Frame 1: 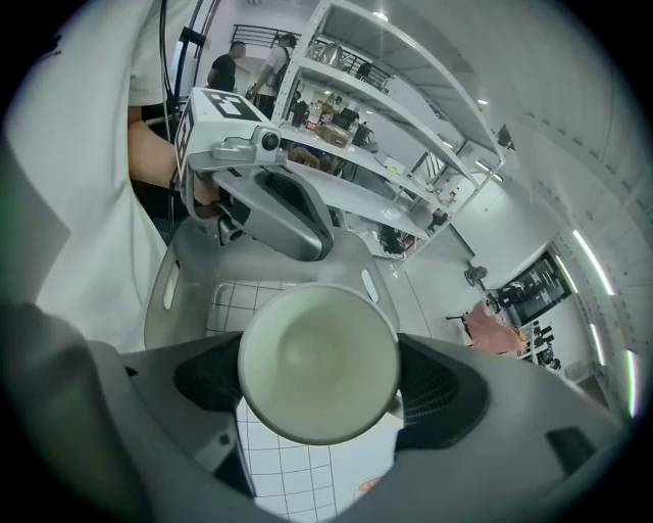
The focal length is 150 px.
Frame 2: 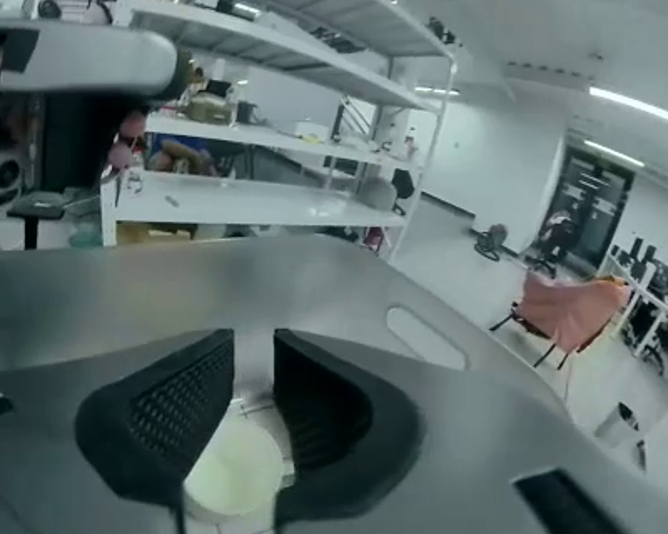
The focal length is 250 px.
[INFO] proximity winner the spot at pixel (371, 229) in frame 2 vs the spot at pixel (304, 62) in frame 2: The spot at pixel (304, 62) in frame 2.
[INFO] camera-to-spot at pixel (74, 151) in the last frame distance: 0.08m.
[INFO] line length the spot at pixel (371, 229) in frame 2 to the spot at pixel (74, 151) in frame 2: 2.39m.
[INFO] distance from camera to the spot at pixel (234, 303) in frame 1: 0.38m.
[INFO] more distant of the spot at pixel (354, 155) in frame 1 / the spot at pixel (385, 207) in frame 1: The spot at pixel (385, 207) in frame 1.
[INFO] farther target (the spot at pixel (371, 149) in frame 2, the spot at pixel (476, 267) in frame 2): The spot at pixel (476, 267) in frame 2.
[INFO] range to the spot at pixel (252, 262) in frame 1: 0.42m.
